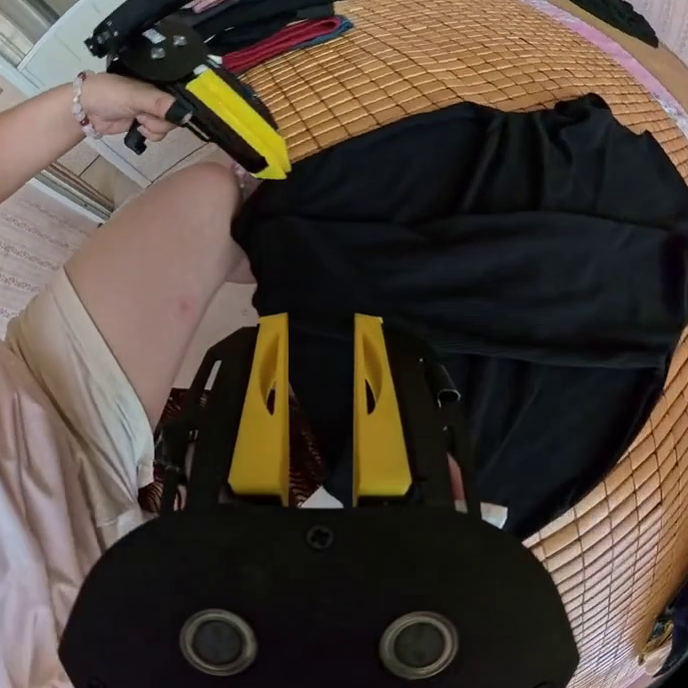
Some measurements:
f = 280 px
[request] distance from camera to point 497,313? (Unit: cm) Digits only.
[reply] 20.5
[request] Depth estimate for point 138,172, please. (Unit: cm) Digits only.
[reply] 79.5
[request] How far does point 103,320 lie from the point of view of this shot? (Unit: cm) Digits only.
[reply] 18.7
[request] What distance separates point 331,259 from the camera? (Unit: cm) Digits only.
[reply] 23.4
[request] what is distance of point 414,307 to the camera
(Unit: cm) Digits only.
[reply] 21.7
